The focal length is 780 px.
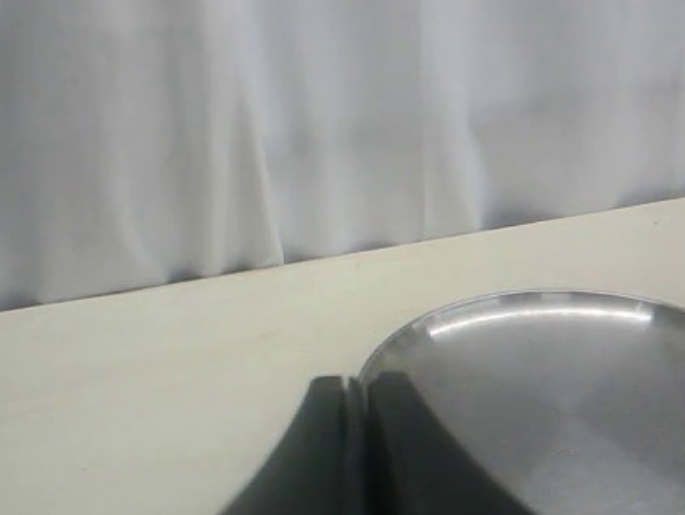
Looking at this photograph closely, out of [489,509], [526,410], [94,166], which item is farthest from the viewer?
[94,166]

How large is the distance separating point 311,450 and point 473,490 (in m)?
0.020

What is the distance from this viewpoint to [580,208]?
739 mm

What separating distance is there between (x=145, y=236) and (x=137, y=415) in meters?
0.203

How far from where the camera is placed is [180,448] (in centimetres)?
46.9

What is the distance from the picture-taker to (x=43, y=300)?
67.7 centimetres

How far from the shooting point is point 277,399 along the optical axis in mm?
504

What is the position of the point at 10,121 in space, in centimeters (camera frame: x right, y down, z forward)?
(-25.3, -10.3, 60.8)

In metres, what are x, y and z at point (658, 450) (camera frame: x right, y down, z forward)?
(0.166, 0.101, 0.411)

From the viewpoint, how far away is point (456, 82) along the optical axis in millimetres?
660

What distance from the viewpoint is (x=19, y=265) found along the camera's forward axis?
2.165ft

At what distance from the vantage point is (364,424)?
102mm

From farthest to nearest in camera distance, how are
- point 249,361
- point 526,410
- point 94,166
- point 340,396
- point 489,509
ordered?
point 94,166, point 249,361, point 526,410, point 340,396, point 489,509

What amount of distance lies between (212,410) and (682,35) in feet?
1.662

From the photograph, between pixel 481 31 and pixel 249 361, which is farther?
pixel 481 31

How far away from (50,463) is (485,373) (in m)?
0.267

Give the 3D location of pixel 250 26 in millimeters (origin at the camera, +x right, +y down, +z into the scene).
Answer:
(-70, -177, 605)

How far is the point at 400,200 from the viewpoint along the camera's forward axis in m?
0.700

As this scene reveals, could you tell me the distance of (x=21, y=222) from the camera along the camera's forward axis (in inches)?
25.31

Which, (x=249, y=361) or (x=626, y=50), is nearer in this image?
(x=249, y=361)

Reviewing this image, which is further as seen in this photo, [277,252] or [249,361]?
[277,252]

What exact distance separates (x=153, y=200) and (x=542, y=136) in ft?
1.129

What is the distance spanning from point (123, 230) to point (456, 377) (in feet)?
1.053
